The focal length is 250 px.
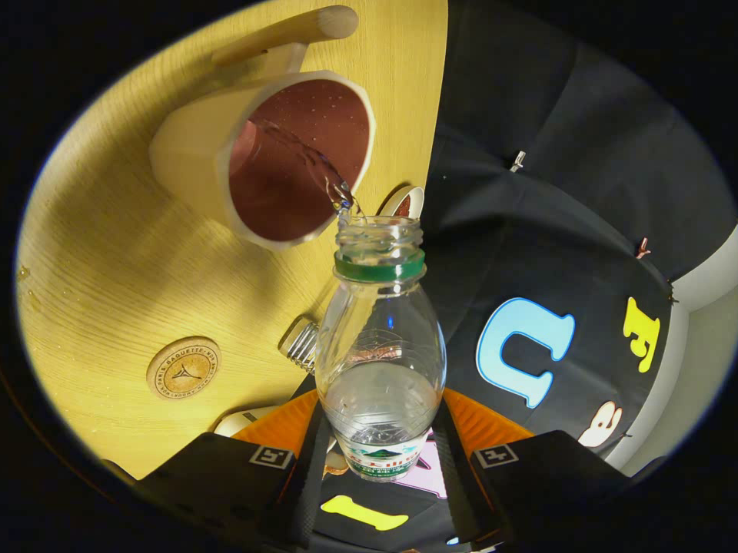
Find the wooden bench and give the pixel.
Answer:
(116, 253)

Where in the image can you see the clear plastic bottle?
(380,346)

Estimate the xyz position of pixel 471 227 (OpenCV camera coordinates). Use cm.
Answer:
(33.6, -18.8, 76.9)

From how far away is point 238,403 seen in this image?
31.4cm

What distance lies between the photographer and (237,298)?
23.3 centimetres

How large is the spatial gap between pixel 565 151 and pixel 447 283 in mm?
720

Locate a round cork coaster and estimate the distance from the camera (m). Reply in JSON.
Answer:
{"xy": [183, 369], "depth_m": 0.184}

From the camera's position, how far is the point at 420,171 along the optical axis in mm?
574

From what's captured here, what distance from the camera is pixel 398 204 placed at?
0.455 metres

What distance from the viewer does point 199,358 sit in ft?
0.668

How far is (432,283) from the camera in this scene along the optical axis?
26.66 inches

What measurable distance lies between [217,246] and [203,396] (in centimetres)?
21.7

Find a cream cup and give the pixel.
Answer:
(266, 157)

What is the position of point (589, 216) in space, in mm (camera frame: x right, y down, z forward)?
(851, -288, 673)

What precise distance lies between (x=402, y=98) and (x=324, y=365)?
421mm

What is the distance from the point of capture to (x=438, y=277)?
684 mm

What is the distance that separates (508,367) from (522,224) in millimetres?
562

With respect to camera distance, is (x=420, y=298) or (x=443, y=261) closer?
(x=420, y=298)

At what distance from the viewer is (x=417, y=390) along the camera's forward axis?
93 millimetres

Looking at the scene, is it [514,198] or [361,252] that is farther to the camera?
[514,198]

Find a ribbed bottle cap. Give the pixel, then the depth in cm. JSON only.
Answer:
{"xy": [301, 344], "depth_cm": 35.4}

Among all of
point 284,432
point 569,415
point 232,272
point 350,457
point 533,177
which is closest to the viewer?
point 284,432
